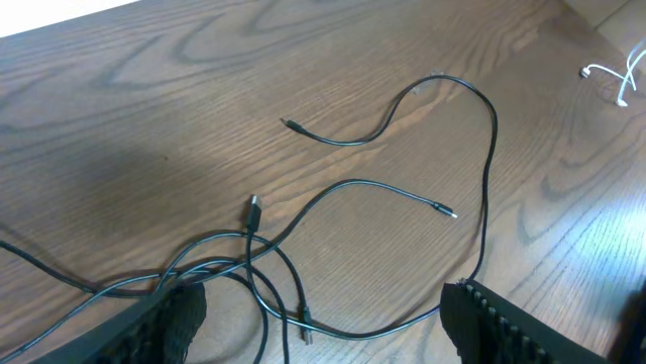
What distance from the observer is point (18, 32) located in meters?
0.367

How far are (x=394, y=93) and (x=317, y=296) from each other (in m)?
0.305

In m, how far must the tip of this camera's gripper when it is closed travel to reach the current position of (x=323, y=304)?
0.258

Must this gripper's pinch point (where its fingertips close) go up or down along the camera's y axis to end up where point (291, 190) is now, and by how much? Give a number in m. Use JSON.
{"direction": "up", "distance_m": 0.024}

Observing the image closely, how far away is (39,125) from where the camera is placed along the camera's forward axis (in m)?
0.333

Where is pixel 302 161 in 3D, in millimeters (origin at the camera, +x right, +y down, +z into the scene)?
(-28, -25, 396)

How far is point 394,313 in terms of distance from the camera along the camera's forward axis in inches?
13.84

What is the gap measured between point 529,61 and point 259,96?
509 millimetres

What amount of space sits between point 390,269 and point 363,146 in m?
0.158

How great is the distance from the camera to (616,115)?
0.606 meters

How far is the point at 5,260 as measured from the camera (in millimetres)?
282

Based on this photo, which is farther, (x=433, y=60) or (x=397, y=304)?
(x=433, y=60)

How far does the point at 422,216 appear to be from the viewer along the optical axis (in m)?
0.409

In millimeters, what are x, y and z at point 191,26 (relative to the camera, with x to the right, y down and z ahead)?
(-178, -206, 432)

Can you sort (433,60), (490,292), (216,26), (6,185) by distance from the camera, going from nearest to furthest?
(490,292), (6,185), (216,26), (433,60)

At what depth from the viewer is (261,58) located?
443 mm

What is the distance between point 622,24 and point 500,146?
0.484 metres

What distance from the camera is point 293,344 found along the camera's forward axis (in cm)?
31.5

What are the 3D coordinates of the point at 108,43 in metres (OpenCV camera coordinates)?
(-0.261, -0.166, 0.390)

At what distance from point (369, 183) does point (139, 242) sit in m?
0.258

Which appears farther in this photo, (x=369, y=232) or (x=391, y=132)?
(x=391, y=132)

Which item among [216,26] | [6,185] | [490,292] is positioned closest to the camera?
[490,292]

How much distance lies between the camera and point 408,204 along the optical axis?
411 millimetres

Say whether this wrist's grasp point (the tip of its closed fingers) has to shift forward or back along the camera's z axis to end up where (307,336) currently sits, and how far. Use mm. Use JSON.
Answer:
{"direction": "forward", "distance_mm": 218}

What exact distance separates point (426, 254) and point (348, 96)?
232 mm

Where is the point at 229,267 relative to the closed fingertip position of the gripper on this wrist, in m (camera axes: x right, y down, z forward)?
(-0.092, 0.049, 0.222)

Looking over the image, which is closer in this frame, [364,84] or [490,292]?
[490,292]
